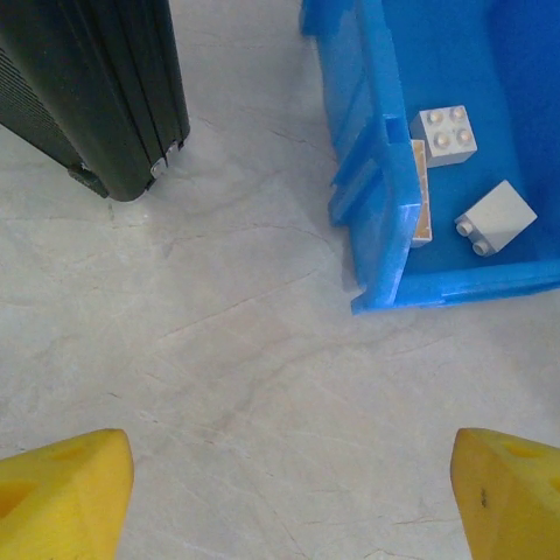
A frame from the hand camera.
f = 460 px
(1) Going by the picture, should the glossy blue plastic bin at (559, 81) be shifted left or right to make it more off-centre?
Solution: Right.
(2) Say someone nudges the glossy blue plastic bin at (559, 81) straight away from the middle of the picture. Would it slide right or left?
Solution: Right.
